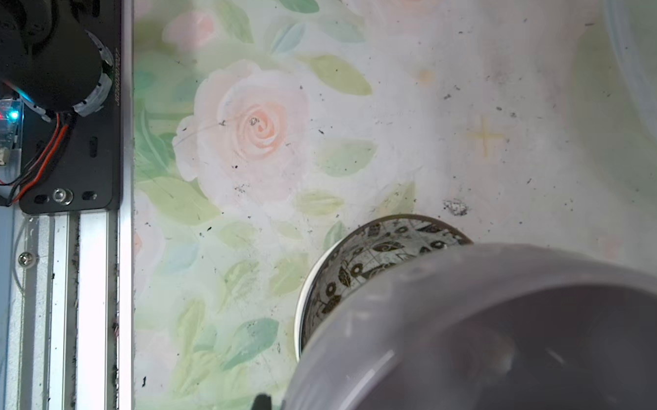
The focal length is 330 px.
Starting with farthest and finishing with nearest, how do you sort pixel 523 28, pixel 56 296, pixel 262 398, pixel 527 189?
1. pixel 523 28
2. pixel 527 189
3. pixel 56 296
4. pixel 262 398

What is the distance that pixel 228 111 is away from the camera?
10.15 inches

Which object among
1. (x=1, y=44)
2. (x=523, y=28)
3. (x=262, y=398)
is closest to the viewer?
(x=262, y=398)

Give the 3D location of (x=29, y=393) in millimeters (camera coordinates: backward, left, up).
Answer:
(-196, 209, -123)

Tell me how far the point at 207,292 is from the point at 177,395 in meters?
0.068

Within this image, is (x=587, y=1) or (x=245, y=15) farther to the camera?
(x=587, y=1)

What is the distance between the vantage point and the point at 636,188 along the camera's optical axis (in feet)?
0.947

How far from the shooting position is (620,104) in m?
0.302

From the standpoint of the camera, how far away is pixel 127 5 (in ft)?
0.870

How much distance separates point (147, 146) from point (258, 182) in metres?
0.091

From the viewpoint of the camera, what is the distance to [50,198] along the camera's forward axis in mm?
217

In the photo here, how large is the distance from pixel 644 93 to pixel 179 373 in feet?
1.353

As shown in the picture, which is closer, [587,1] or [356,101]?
[356,101]

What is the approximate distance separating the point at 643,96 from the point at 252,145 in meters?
0.314

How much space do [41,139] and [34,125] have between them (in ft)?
0.044

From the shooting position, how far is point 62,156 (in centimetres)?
22.4

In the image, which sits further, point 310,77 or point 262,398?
point 310,77

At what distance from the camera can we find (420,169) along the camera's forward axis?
0.268 m

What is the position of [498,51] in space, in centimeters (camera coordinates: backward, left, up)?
(-29.8, -13.5, 11.6)

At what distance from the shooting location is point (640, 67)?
0.312 meters

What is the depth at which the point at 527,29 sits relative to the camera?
1.005ft

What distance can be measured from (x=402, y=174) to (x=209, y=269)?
0.162 m

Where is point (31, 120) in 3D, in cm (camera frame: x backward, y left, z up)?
(-22.5, 22.6, 6.0)
